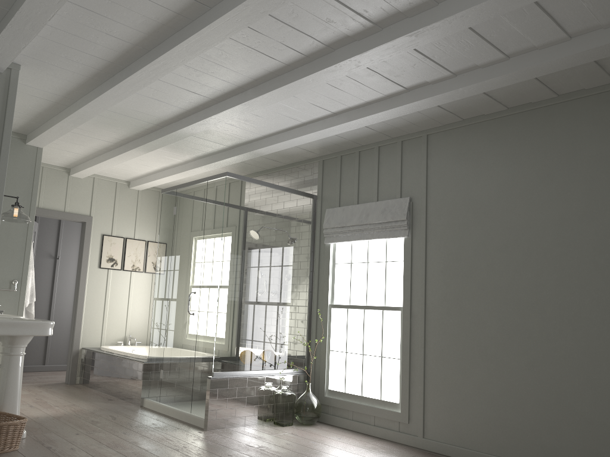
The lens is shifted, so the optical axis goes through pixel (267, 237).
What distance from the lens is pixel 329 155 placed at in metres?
5.66

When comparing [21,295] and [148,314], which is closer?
[21,295]

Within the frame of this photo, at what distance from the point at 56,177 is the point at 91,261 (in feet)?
3.87

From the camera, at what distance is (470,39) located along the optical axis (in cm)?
321

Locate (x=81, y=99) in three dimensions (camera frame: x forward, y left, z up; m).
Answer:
(4.48, 1.59, 1.17)

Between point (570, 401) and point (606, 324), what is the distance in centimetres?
59

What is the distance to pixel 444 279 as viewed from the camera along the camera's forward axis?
446 centimetres

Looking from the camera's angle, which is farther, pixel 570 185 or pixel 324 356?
pixel 324 356

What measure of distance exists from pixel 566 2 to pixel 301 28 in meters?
1.44

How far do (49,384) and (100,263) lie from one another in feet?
5.40

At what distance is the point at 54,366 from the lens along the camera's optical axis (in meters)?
7.87

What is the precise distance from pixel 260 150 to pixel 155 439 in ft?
9.44

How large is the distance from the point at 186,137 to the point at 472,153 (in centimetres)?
260

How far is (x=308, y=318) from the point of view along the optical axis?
5569mm

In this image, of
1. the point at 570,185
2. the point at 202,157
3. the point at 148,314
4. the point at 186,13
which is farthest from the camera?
the point at 148,314

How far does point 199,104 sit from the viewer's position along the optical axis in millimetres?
4480

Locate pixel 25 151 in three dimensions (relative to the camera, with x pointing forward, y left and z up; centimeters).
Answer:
(560, 258, 91)

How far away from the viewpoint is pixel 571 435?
11.8 ft

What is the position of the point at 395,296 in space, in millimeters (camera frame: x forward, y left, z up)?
(4865, -1174, -554)

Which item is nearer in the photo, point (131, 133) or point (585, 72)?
point (585, 72)

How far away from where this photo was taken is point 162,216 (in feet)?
19.1

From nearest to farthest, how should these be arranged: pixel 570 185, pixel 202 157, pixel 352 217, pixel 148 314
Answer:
pixel 570 185
pixel 352 217
pixel 202 157
pixel 148 314

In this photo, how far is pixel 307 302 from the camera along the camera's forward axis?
5597mm
